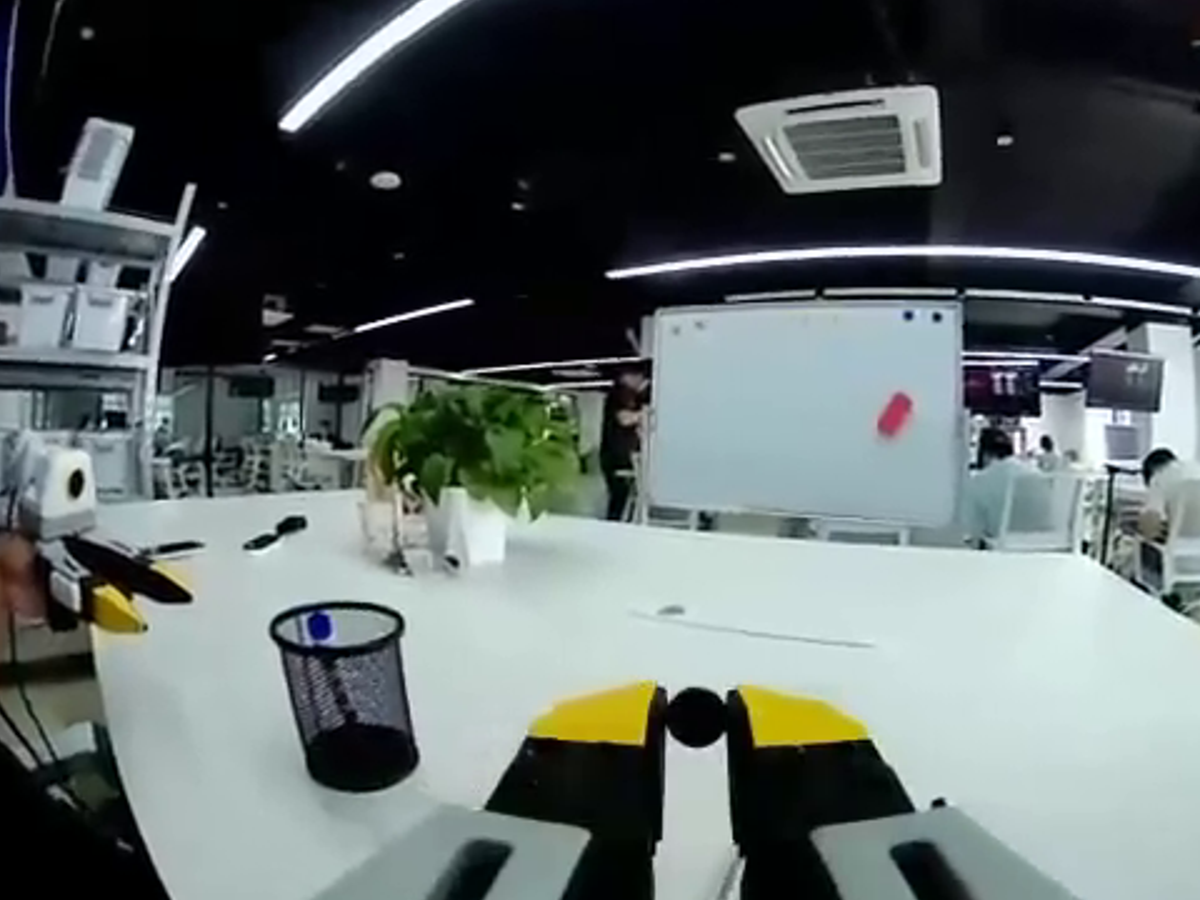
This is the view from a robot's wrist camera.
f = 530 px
In this photo, the way the pen holder at pixel 373,716 must go, left or right, to reach the whiteboard at pixel 773,391 is right.
Compared with the whiteboard at pixel 773,391, the monitor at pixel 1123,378 sits to the right in the photo.
Looking at the image, the pen holder at pixel 373,716 is positioned relative to the whiteboard at pixel 773,391 in this vertical direction: down.
